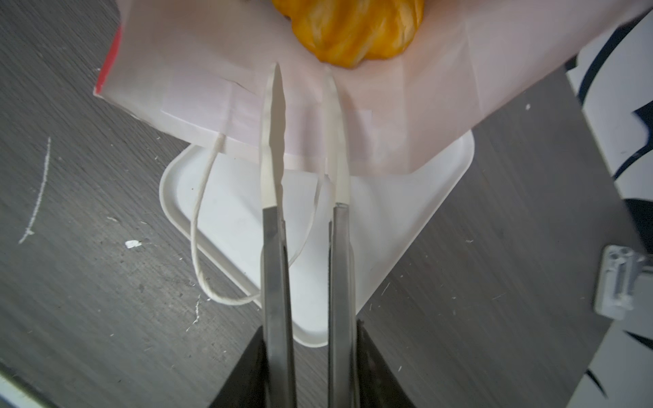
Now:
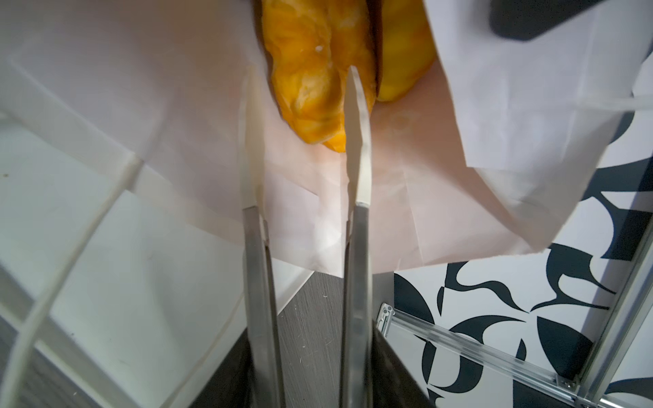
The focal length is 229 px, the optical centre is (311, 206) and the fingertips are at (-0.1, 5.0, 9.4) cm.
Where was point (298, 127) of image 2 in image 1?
[330, 59]
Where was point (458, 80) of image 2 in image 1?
out of view
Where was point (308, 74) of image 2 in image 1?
[312, 8]
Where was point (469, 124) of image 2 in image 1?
out of view
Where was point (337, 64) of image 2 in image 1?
out of view
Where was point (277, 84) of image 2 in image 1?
[298, 35]
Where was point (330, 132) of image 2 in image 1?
[361, 43]
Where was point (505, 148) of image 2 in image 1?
out of view
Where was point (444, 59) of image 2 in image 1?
out of view
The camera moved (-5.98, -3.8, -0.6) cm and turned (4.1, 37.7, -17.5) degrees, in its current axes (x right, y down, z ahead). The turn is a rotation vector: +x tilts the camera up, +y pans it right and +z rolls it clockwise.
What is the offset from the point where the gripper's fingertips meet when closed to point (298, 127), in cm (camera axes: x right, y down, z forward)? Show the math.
Same point in image 1: (330, 59)
Lens distortion: small
With the camera's turn undone = (330, 59) rotated by (-4.1, -37.7, 17.5) degrees = (218, 56)
Shift in x = 218 - 298 = -80 px
Pixels from centre = 218 - 311 = -93 px
Depth = (focal length · move right - pixels from centre · move ahead) / shift = (229 · (-5.98) - (-93) · (-0.6)) / (-80) = (-1369.42 - 55.8) / (-80) = -1425.22 / (-80) = 17.8 cm
Right of the camera ≈ -1.1 cm
Down from the camera ≈ -5.8 cm
Offset = (right, down, depth) - fingertips = (-1.1, -5.8, 17.8) - (-0.1, 5.0, 9.4) = (-1.0, -10.8, 8.4) cm
Between the fingers? no
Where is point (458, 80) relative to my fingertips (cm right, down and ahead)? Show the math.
Same point in image 1: out of view, so can't triangulate
Depth ≈ 8.4 cm
Right of the camera ≈ 5.4 cm
Down from the camera ≈ -4.4 cm
Offset = (right, down, depth) - fingertips = (5.4, -4.4, 8.4) - (-0.1, 5.0, 9.4) = (5.5, -9.4, -1.0) cm
Between the fingers? no
